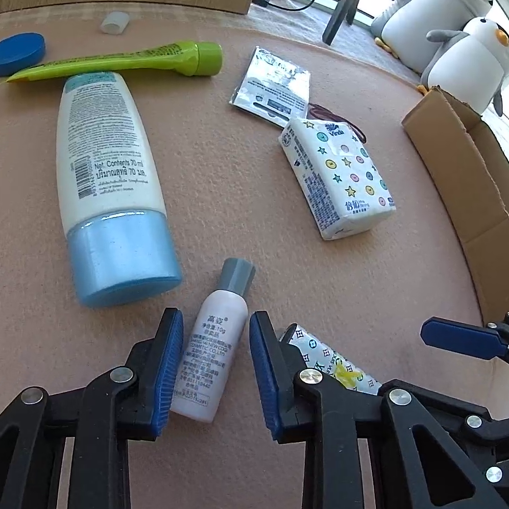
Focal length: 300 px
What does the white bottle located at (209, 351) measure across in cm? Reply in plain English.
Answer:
1.9 cm or so.
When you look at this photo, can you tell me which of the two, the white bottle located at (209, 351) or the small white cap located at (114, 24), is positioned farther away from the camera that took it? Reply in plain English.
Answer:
The small white cap is more distant.
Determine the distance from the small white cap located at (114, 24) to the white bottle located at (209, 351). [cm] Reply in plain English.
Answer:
It comes to 25.6 cm.
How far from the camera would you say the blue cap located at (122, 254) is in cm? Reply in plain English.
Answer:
Somewhere near 10.6 cm.
